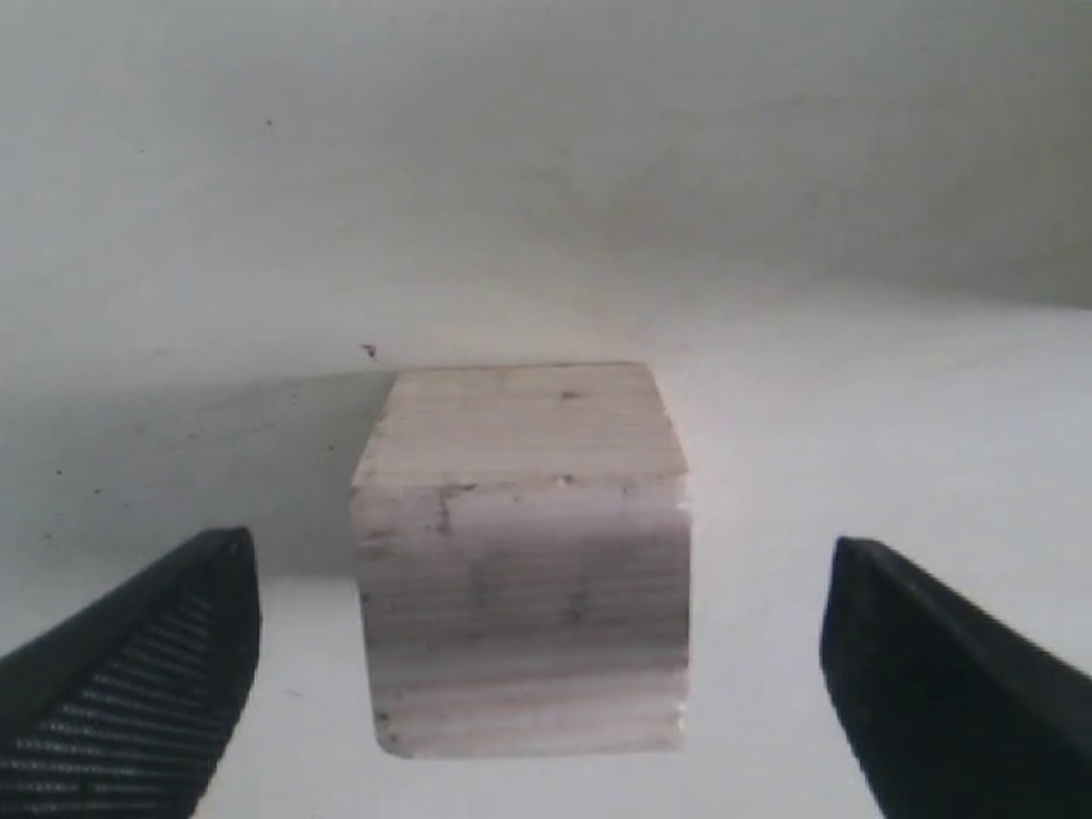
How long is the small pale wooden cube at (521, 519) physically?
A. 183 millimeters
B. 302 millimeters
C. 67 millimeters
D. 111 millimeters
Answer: C
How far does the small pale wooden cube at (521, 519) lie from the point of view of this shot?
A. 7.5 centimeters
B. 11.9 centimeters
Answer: B
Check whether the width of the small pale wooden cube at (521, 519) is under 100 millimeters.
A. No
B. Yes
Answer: B
